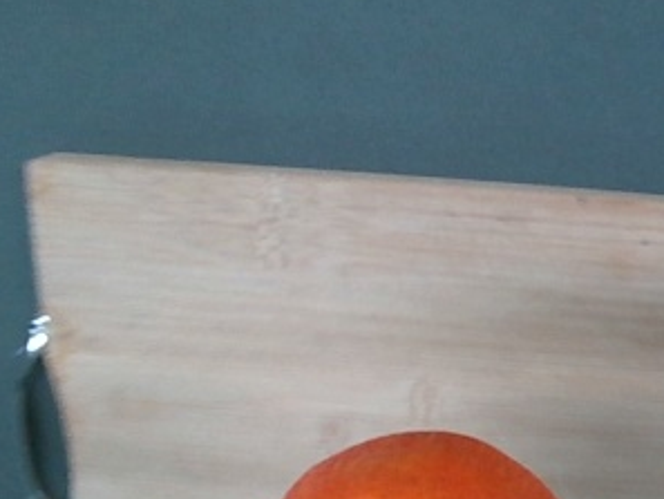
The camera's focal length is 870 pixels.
- Depth to the surface at [260, 92], please. Report lengths in cm. Format: JSON
- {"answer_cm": 33}
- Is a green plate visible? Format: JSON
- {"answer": false}
